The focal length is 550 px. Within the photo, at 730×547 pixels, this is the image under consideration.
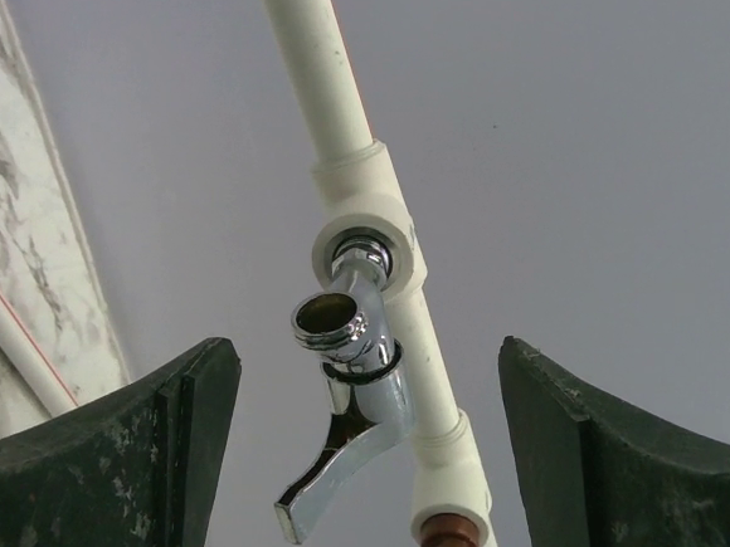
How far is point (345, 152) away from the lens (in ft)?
0.691

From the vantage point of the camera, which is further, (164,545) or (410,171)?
(410,171)

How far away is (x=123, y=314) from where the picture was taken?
0.670 m

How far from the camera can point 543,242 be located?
577mm

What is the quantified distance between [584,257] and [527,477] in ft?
1.640

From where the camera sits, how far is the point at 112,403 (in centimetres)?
9.8

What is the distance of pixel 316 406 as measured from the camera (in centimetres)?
64.6

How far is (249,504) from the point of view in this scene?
2.216 ft

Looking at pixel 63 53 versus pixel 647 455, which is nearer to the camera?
pixel 647 455

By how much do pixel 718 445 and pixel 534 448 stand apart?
0.041 meters

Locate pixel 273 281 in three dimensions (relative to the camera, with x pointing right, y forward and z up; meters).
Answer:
(-0.105, 0.636, -0.009)

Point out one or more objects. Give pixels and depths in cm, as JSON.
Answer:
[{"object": "white tee socket", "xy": [371, 242], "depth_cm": 19.3}, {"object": "chrome faucet", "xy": [353, 386], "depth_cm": 16.5}]

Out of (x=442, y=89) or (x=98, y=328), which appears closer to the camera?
(x=442, y=89)

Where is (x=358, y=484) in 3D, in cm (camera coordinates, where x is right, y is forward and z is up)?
(-0.8, 65.1, -25.3)

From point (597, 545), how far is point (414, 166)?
1.766ft

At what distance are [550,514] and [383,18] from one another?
57.6 centimetres

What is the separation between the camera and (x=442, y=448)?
0.881 ft

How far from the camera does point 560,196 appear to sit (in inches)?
22.34
